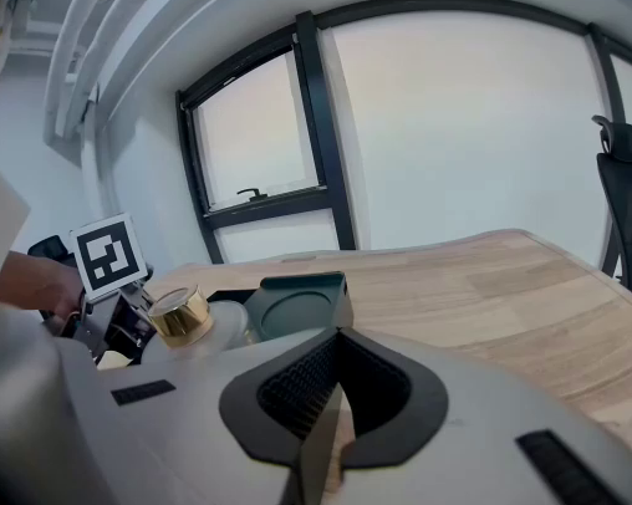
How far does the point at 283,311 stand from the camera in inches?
8.79

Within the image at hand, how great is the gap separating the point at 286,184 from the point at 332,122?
1.203 feet

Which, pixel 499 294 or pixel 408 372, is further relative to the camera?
pixel 499 294

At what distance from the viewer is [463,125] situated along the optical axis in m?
0.51

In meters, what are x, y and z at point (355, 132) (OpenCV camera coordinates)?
(0.153, -0.503, 0.685)

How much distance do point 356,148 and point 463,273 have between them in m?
0.65

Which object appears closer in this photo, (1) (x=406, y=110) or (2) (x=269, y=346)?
(2) (x=269, y=346)

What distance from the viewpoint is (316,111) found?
62.4cm

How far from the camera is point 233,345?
8.5 centimetres

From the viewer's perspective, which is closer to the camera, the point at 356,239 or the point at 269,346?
the point at 269,346

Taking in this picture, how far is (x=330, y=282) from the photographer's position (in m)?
0.25

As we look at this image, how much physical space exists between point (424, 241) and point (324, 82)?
0.80 m

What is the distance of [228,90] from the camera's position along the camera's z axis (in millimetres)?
768

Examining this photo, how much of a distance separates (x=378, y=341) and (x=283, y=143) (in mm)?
922

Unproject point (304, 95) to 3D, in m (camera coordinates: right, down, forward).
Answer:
(-0.069, -0.638, 0.626)

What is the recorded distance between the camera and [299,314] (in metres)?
0.21

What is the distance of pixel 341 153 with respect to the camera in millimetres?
683

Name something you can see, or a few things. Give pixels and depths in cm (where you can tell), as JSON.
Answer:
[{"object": "gold lid", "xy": [177, 314], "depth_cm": 7.8}, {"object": "office chair", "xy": [626, 223]}]
